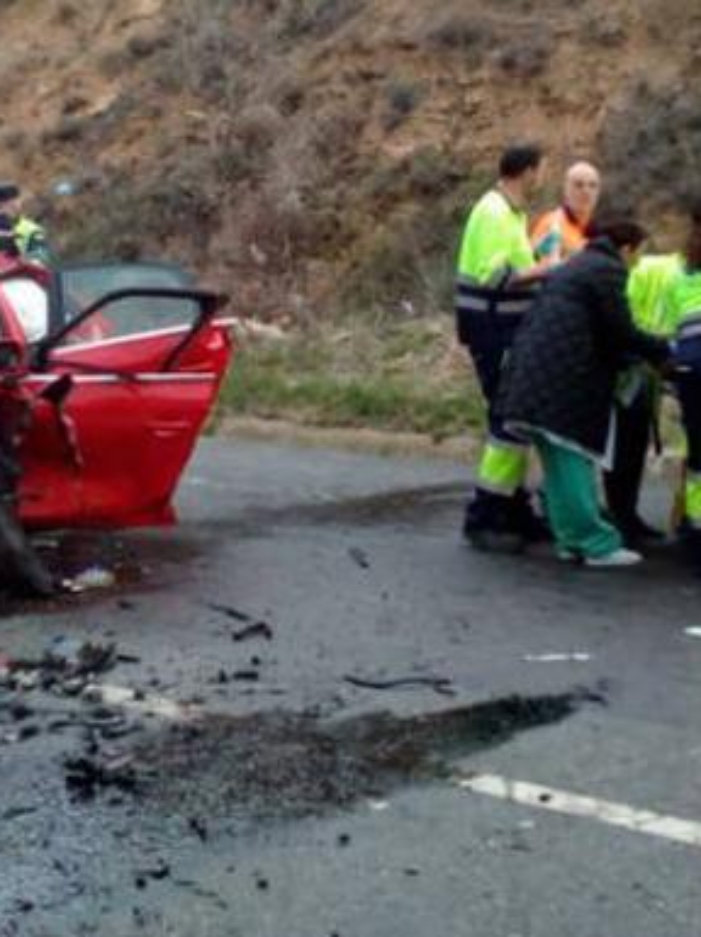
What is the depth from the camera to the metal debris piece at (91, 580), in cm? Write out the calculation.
Edges: (61, 586), (114, 574)
True size across the line of sight: about 25.5 cm
Apparent size = sqrt((114 - 61)^2 + (586 - 574)^2) = 54 px
Focal length: about 1840 px
Depth = focal length * true size / apparent size = 1840 * 25.5 / 54 = 868.9 cm
